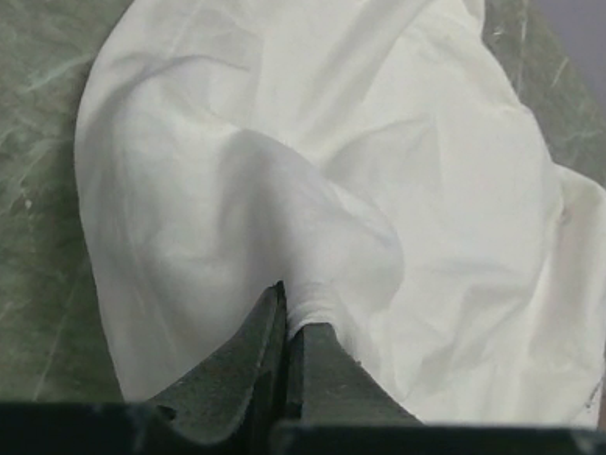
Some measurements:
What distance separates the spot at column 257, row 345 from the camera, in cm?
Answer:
10.5 centimeters
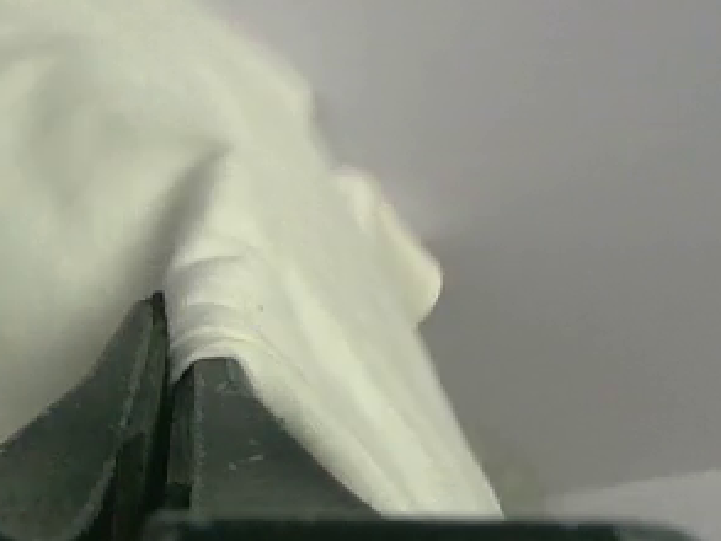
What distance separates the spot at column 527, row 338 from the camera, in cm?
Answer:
82.4 centimeters
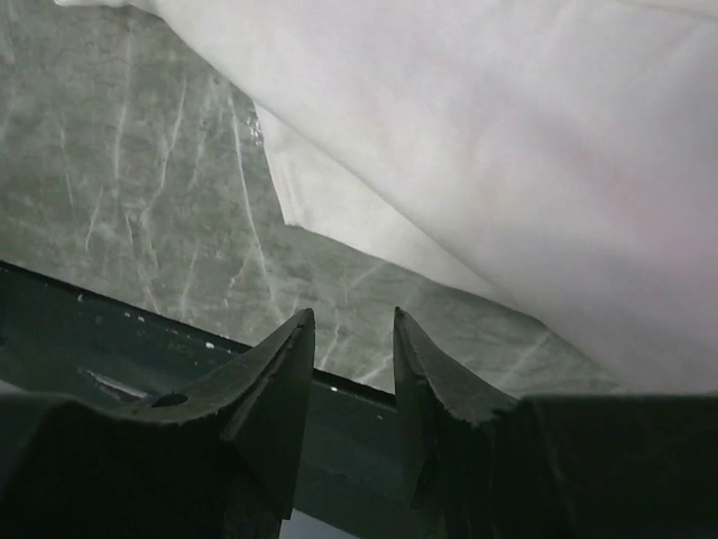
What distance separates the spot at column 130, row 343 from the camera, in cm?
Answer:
28.1 centimeters
